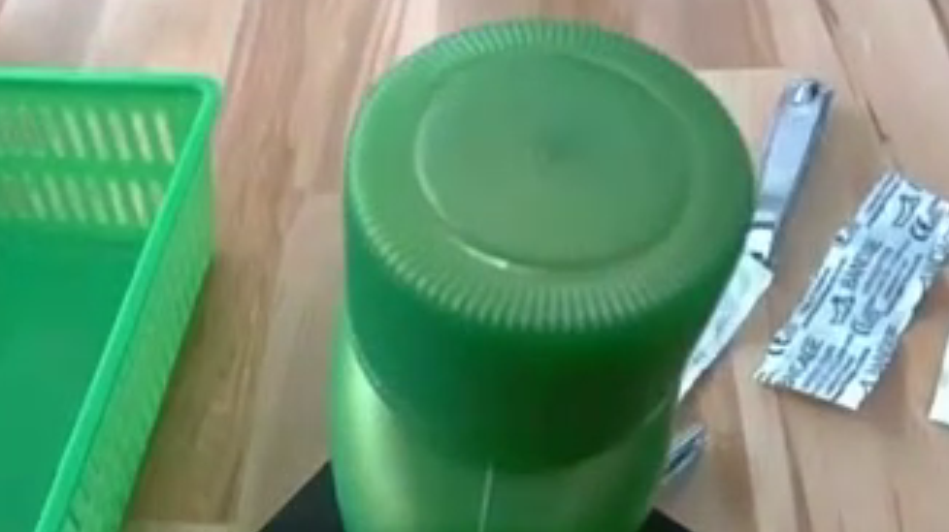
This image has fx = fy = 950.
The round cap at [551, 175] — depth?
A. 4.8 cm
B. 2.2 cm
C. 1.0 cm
A
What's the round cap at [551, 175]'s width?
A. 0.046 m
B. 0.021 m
B
